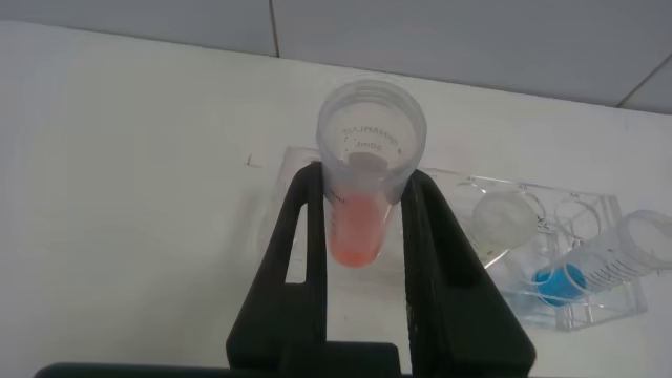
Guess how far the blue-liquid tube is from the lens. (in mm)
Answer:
209
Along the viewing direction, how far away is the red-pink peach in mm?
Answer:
Red-pink peach not visible
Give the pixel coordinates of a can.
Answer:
Not in view
